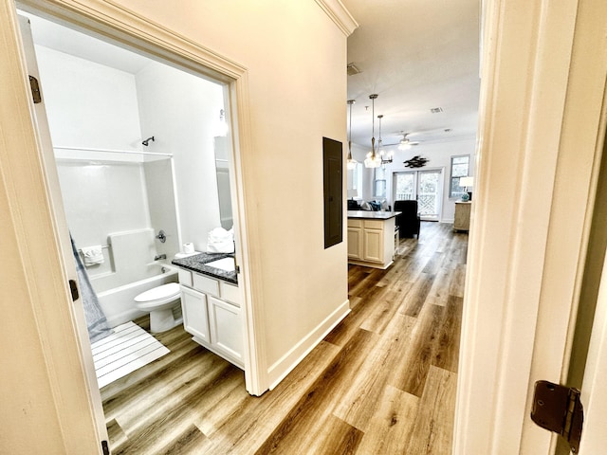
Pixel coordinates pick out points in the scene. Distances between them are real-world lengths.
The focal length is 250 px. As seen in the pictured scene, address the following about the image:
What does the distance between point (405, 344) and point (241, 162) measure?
2.09 m

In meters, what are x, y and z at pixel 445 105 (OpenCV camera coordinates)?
(2.78, -2.39, 4.83)

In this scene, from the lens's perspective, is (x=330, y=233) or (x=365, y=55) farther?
(x=365, y=55)

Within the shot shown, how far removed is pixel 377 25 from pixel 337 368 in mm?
3118

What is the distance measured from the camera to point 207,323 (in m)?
2.12

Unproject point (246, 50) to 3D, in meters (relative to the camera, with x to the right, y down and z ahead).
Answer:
(-0.34, -1.04, 1.45)

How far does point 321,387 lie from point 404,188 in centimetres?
923

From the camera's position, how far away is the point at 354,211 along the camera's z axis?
5.13 metres

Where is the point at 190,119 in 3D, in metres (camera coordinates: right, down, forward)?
(-1.29, -1.23, 2.81)

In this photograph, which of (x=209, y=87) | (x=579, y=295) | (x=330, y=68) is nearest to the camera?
(x=579, y=295)

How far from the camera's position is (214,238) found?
2.60m

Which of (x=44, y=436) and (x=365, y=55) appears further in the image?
(x=365, y=55)

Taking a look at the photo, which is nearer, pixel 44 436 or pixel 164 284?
pixel 44 436

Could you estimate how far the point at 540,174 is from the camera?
37cm

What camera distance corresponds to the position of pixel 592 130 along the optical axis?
0.34 m

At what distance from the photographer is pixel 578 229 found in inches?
14.3

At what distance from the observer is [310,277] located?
2146mm

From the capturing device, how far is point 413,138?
823 cm

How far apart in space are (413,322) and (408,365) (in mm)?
680

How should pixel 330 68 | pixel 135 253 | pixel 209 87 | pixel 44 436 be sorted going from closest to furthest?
pixel 44 436, pixel 330 68, pixel 209 87, pixel 135 253

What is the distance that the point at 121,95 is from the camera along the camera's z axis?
124 inches

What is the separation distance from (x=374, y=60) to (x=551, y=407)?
353cm

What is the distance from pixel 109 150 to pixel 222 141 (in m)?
1.50
